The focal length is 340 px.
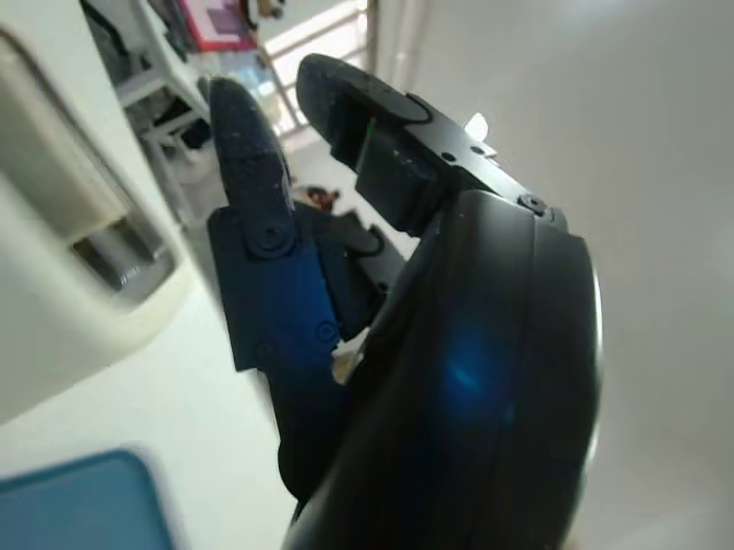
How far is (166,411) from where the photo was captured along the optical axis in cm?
38.5

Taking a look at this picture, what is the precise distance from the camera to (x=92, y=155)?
0.205m

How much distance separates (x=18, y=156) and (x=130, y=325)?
97mm

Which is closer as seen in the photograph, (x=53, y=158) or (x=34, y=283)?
(x=34, y=283)

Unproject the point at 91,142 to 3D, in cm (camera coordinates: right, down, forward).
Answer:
(-16.1, -7.7, 20.8)

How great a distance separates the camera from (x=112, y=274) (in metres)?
0.174

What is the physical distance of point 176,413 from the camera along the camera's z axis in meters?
0.396

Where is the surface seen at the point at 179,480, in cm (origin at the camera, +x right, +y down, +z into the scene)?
(-18.0, 21.7, 35.1)

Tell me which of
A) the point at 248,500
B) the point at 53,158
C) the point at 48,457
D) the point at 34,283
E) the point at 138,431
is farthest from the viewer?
the point at 248,500

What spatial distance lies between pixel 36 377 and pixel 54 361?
1.8cm

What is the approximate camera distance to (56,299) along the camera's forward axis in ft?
0.440

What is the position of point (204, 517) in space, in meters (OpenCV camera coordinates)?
(-0.158, 0.260, 0.357)

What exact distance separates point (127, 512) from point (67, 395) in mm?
110

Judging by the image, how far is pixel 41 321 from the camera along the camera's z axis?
13.0 cm

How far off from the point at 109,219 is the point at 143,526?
0.882ft

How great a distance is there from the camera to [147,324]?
175 millimetres

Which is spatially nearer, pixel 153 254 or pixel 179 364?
pixel 153 254

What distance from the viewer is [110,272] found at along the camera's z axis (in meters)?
0.173

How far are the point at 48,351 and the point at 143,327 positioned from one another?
0.038 m

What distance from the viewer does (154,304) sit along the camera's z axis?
0.613ft

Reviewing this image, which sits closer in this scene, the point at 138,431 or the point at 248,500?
the point at 138,431

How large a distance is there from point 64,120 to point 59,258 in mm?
102

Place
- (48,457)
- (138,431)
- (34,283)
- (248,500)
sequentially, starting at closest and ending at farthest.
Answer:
(34,283) < (48,457) < (138,431) < (248,500)
